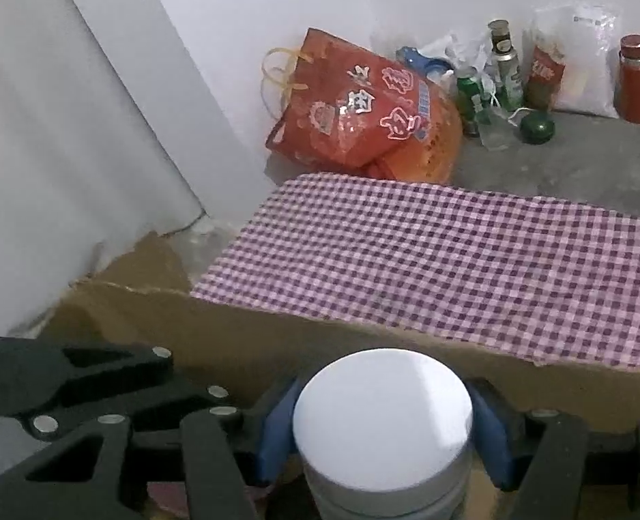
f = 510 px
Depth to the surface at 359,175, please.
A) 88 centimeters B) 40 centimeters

A)

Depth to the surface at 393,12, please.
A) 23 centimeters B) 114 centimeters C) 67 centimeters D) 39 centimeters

B)

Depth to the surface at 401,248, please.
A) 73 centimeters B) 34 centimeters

B)

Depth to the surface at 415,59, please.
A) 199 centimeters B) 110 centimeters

B)

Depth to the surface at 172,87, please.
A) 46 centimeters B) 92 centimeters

B)

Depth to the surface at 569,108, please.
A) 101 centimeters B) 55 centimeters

A)

